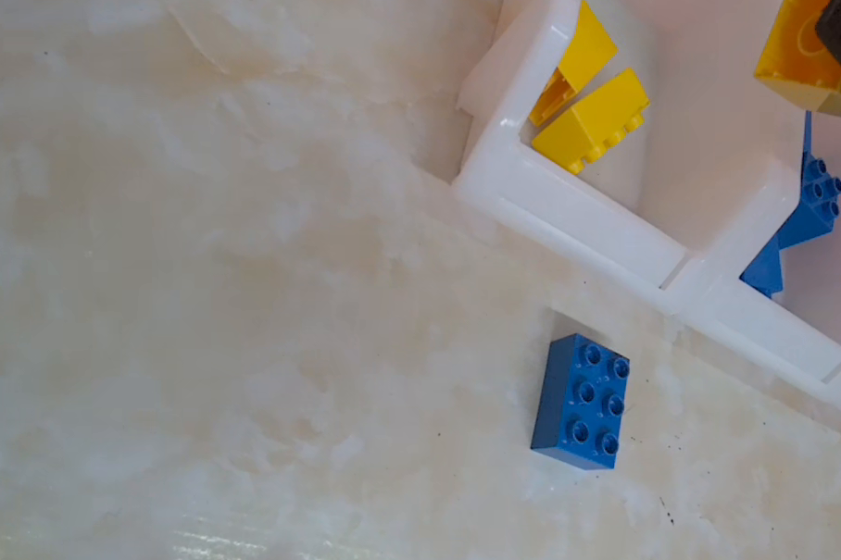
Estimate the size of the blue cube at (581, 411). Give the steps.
Real size ≈ 5.1 cm
Edges: (572, 463), (594, 341)
Size in pixels = √((594 - 572)² + (463 - 341)²) = 124 px
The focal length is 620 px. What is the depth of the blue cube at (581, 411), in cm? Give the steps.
Distance from the camera = focal length · real size / size in pixels = 620 · 5.1 / 124 = 25.5 cm
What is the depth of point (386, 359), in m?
0.241
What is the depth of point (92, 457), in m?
0.187
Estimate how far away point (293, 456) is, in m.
0.218
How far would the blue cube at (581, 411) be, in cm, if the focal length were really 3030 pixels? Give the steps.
Distance from the camera = focal length · real size / size in pixels = 3030 · 5.1 / 124 = 124.6 cm
